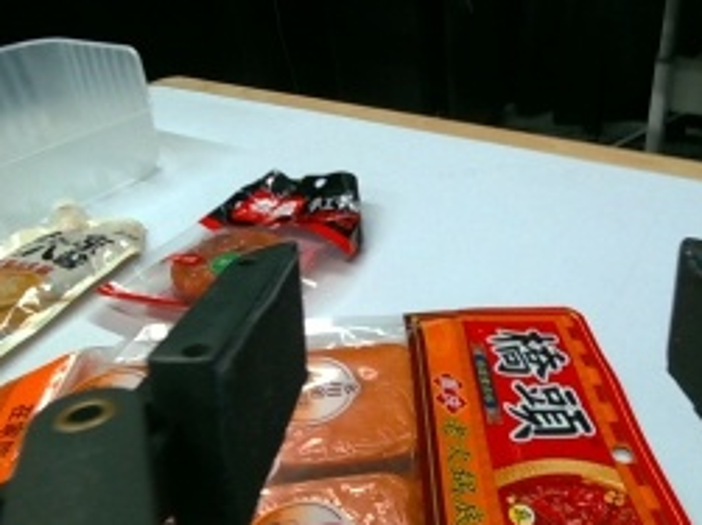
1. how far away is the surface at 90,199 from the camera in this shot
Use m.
0.472 m
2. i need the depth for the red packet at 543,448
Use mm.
220 mm
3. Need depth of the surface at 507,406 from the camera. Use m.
0.239 m
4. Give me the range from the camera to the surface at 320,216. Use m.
0.378 m
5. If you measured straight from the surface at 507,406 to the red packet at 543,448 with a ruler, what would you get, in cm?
2.4 cm
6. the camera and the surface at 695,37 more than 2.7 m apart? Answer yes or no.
no
